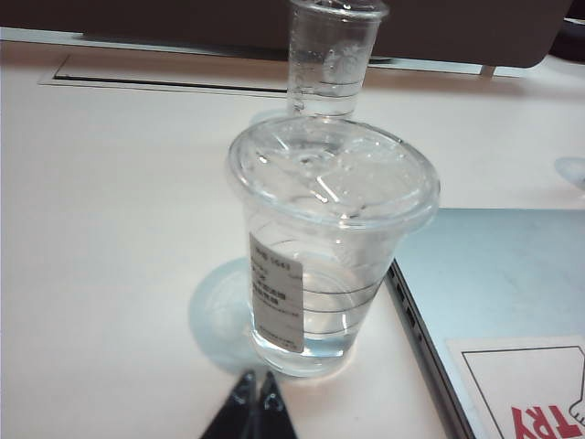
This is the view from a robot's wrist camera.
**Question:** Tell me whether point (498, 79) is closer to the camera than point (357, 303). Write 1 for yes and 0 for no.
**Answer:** 0

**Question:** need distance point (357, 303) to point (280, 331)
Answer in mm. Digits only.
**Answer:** 44

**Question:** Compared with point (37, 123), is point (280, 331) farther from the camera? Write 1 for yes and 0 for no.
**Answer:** 0

